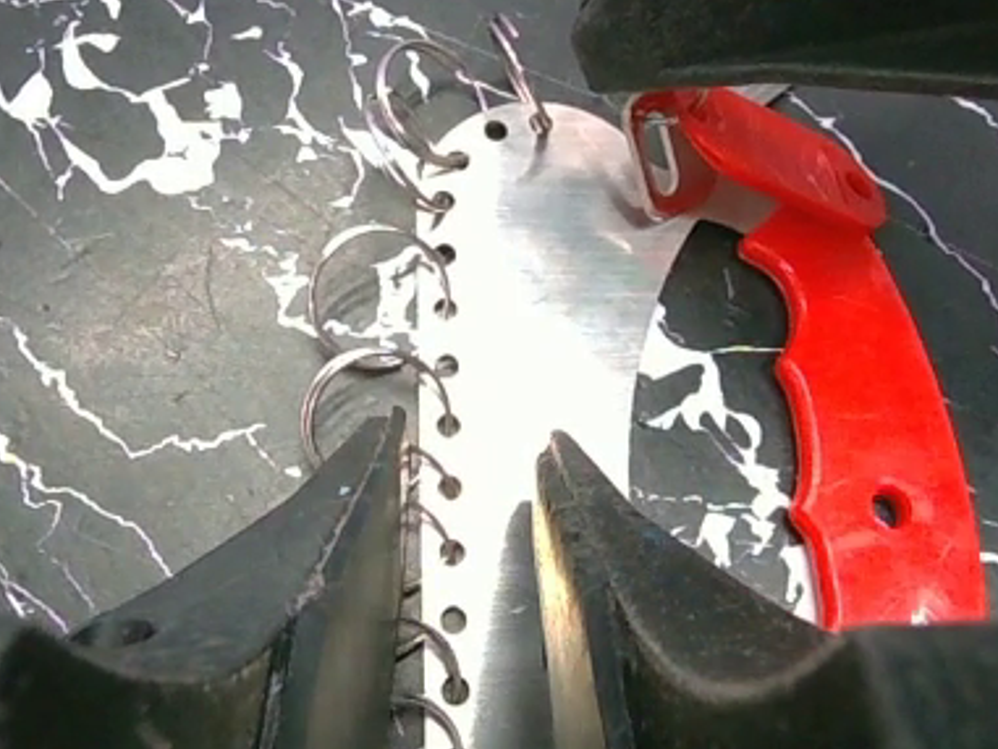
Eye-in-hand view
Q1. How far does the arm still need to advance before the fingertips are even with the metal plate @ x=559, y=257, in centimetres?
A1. around 4.2 cm

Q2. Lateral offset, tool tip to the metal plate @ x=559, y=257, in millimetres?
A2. right: 15 mm

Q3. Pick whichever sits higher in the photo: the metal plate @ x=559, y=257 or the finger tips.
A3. the metal plate @ x=559, y=257

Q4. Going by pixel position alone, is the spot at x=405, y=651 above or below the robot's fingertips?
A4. below

